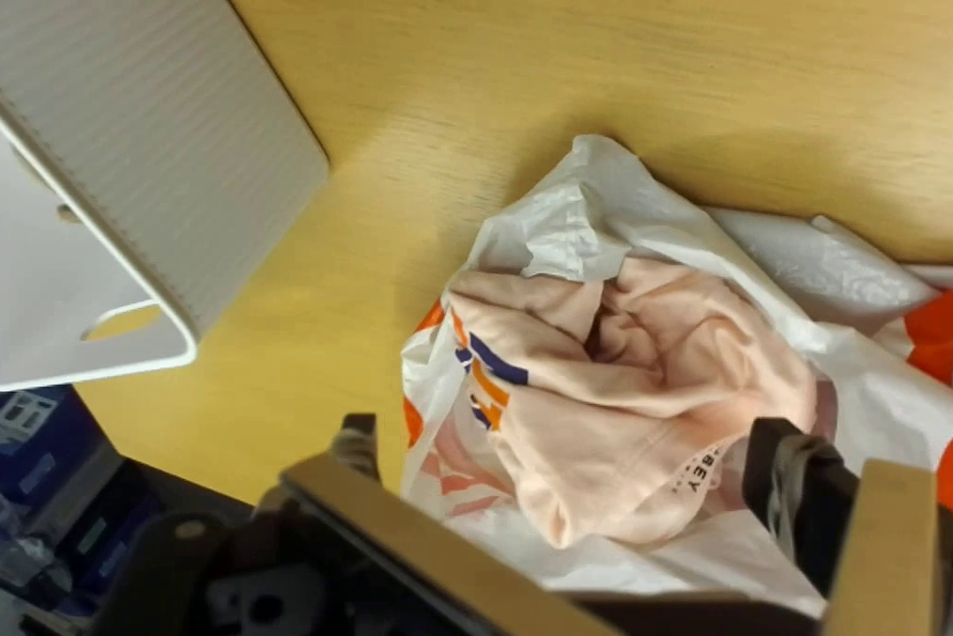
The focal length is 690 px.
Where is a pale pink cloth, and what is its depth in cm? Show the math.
Location: (657, 363)
Edge pixels: (624, 262), (647, 541)
Size in the image = sqrt((647 - 624)^2 + (541 - 262)^2) = 280 px
Physical size ≈ 14.8 cm
Depth = focal length * physical size / size in the image = 690 * 14.8 / 280 = 36.5 cm
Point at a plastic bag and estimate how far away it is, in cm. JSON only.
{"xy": [599, 214], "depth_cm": 34.6}
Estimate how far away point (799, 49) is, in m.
0.290
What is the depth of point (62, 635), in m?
4.984
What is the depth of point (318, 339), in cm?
61.3
